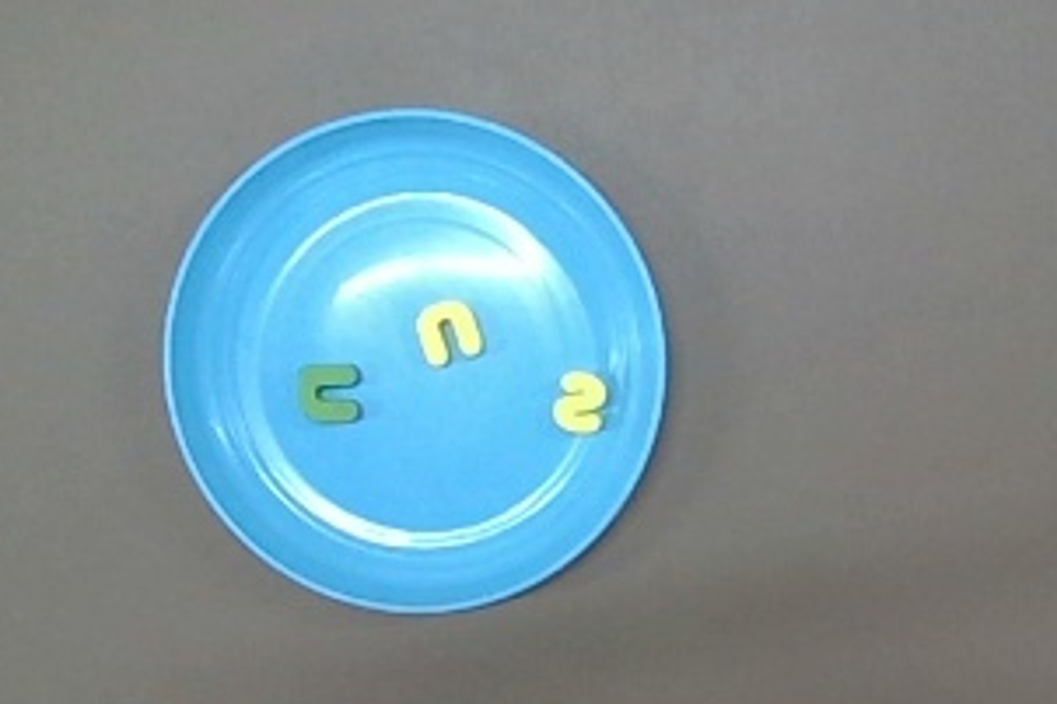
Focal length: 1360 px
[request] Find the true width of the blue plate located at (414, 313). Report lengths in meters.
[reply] Around 0.196 meters.
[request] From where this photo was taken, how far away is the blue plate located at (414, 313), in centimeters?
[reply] Around 54.8 centimeters.
